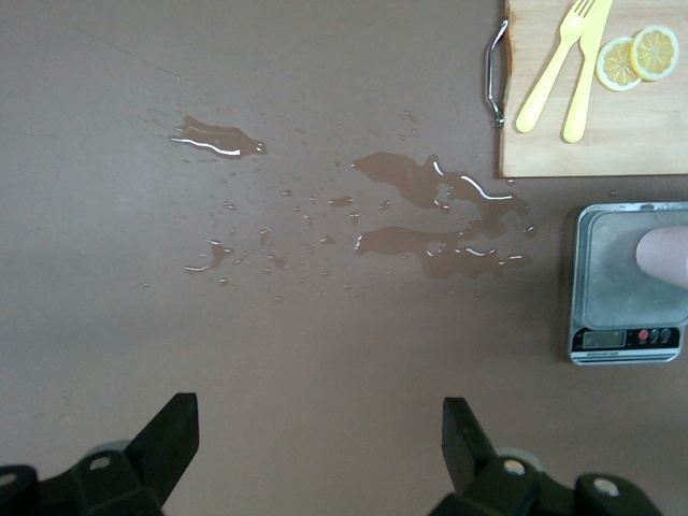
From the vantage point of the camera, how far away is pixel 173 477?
0.131 meters

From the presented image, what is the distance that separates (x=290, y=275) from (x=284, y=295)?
0.026 m

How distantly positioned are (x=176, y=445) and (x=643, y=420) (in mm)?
656

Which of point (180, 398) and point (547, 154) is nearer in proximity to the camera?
point (180, 398)

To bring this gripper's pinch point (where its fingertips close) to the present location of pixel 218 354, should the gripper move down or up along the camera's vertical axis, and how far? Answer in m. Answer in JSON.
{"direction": "down", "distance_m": 0.056}

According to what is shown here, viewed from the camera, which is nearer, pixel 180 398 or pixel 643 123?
pixel 180 398

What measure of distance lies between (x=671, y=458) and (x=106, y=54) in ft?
2.934

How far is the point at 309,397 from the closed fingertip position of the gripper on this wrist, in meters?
0.403

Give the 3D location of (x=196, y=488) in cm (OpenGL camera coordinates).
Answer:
(-20.7, -31.0, -56.6)

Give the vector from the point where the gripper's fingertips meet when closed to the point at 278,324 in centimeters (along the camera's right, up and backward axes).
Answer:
(-7.7, -1.6, -36.6)

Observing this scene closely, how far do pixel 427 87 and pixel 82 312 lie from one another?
19.85 inches

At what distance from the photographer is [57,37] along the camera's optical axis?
1.519ft

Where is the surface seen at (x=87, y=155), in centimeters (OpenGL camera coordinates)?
(-30.6, 12.6, -48.6)

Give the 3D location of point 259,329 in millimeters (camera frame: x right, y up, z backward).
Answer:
(-112, -85, -530)

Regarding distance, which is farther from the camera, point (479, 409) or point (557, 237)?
point (479, 409)

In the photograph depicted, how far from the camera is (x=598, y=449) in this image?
574 millimetres

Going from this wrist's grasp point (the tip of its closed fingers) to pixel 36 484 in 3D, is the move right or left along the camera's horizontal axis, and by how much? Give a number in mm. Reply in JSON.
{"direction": "left", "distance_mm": 65}

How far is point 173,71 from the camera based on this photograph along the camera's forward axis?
473mm

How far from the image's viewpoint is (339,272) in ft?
1.708

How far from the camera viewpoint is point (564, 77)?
471 millimetres

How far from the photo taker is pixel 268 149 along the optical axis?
49.2cm

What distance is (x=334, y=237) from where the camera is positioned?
1.682 feet

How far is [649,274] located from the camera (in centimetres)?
47.6

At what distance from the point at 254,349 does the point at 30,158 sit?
0.348 metres

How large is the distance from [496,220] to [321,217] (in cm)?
21.5

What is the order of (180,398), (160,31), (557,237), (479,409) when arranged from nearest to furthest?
(180,398), (160,31), (557,237), (479,409)

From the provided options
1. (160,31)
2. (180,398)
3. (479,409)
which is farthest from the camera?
(479,409)
